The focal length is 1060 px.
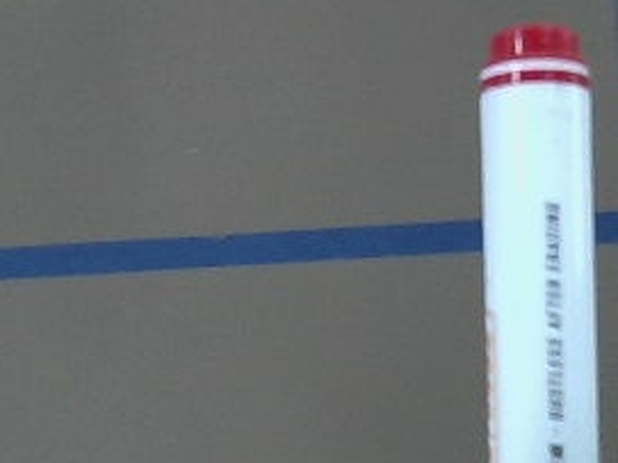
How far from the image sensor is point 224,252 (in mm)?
337

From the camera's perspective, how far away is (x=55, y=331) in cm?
34.7

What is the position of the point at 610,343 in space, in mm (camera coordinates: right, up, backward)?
(92, -34, -317)

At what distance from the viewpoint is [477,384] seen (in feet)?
1.062

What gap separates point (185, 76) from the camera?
337 mm

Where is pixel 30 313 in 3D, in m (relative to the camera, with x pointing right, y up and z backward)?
(-0.086, -0.026, -0.348)

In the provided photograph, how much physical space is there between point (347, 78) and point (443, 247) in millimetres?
60

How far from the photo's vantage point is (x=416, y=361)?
0.327 metres

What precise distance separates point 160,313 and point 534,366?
226 mm

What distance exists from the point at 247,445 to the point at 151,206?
8.0 centimetres

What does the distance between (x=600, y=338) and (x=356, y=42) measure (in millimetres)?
118

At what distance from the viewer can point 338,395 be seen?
332 mm

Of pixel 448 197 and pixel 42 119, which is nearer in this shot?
pixel 448 197

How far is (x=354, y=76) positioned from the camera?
12.93 inches

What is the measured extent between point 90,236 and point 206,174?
0.041 meters

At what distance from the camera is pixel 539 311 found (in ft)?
0.417

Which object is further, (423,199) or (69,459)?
(69,459)

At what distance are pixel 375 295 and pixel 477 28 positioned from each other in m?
0.088

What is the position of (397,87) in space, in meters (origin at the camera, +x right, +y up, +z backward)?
(0.027, 0.044, -0.326)

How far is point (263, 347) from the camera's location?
1.100 feet
